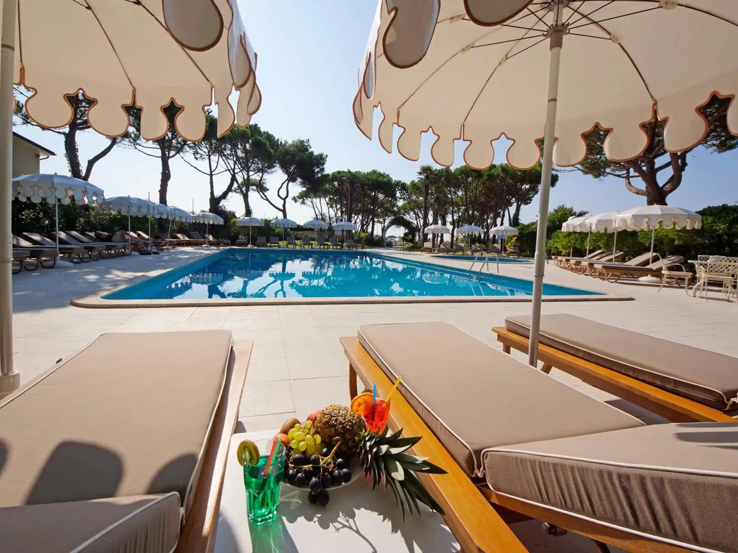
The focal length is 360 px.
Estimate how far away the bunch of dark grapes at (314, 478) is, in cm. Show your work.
Endpoints: (284, 475), (352, 475)
Real size ≈ 24.0 cm
Size in the image = 352 − 284 = 68 px
Distance from the camera = focal length × real size / size in the image = 360 × 24.0 / 68 = 127.1 cm
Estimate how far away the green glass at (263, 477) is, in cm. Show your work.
Endpoints: (268, 439), (255, 524)
Real size ≈ 27.4 cm
Size in the image = √((268 − 255)² + (524 − 439)²) = 86 px
Distance from the camera = focal length × real size / size in the image = 360 × 27.4 / 86 = 114.7 cm
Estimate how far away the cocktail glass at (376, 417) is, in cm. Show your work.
Endpoints: (376, 398), (376, 432)
Real size ≈ 13.6 cm
Size in the image = 432 − 398 = 34 px
Distance from the camera = focal length × real size / size in the image = 360 × 13.6 / 34 = 144.0 cm
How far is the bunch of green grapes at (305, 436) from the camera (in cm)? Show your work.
Endpoints: (287, 436), (320, 436)
Real size ≈ 11.9 cm
Size in the image = 320 − 287 = 33 px
Distance from the camera = focal length × real size / size in the image = 360 × 11.9 / 33 = 129.8 cm
